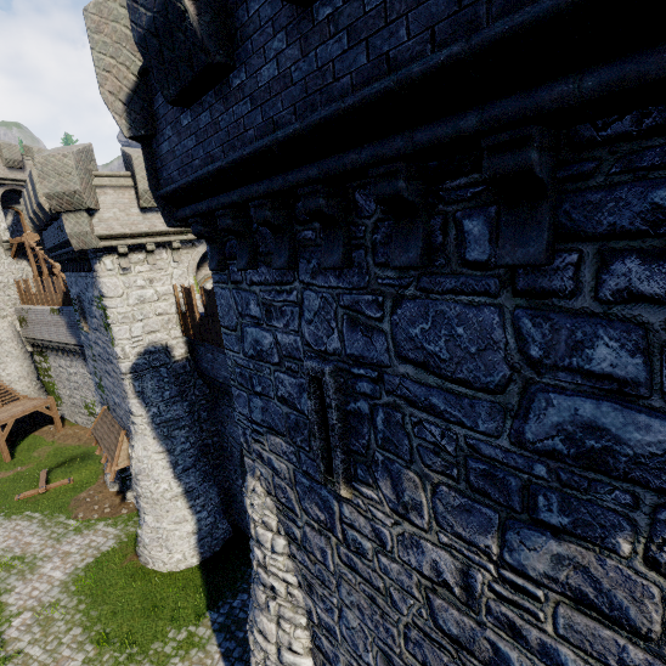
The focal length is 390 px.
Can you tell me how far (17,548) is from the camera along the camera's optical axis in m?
19.9

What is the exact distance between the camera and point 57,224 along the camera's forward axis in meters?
16.2

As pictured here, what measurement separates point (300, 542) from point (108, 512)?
20243mm

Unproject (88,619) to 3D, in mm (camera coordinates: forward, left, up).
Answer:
(15493, 9530, -11171)

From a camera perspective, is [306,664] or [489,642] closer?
[489,642]

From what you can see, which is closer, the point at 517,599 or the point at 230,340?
the point at 517,599

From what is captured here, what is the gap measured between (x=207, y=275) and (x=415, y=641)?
16176 mm

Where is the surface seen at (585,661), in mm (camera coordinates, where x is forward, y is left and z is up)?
(3121, -2052, -2671)

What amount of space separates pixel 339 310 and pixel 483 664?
4.01 m

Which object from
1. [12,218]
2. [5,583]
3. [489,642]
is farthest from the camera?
[12,218]

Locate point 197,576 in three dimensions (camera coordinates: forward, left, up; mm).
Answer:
(16843, 5768, -10423)

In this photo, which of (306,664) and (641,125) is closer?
(641,125)

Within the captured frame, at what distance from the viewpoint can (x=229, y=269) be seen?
20.9 ft

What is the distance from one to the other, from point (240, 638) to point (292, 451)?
12.2m

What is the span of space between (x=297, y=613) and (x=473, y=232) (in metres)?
7.66

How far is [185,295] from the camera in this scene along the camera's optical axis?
51.1 feet

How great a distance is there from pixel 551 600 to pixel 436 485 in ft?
4.13

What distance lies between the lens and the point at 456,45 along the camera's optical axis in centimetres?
223

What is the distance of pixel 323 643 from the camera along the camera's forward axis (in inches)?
274

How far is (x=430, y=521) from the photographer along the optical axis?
4126 millimetres

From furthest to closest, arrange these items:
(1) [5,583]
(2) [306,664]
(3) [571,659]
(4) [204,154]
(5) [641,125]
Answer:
(1) [5,583] > (2) [306,664] > (4) [204,154] > (3) [571,659] > (5) [641,125]

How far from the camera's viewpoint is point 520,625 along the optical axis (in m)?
3.53

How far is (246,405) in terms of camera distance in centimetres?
713
